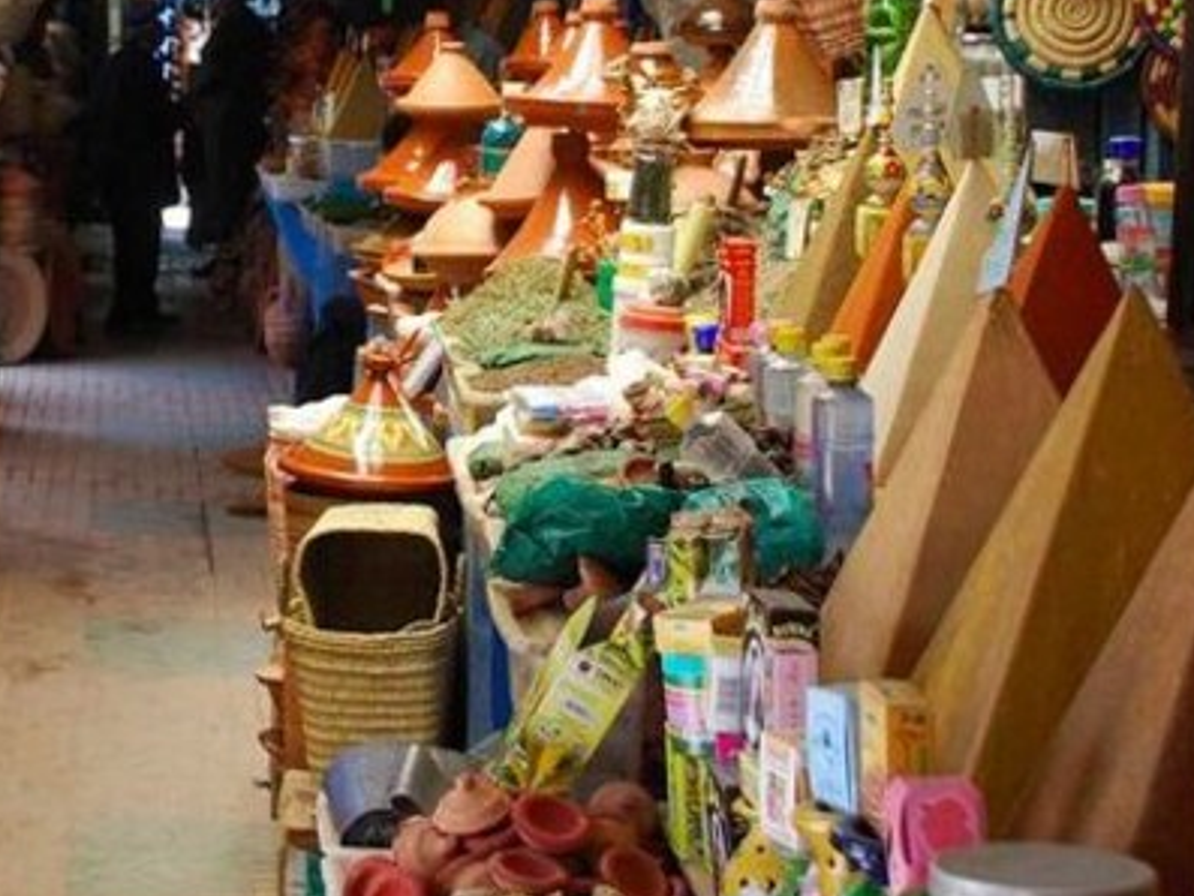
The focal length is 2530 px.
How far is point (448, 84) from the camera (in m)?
6.965
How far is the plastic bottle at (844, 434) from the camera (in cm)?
267.2
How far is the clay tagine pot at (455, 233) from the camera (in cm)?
627.0
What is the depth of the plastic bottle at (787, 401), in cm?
333.4
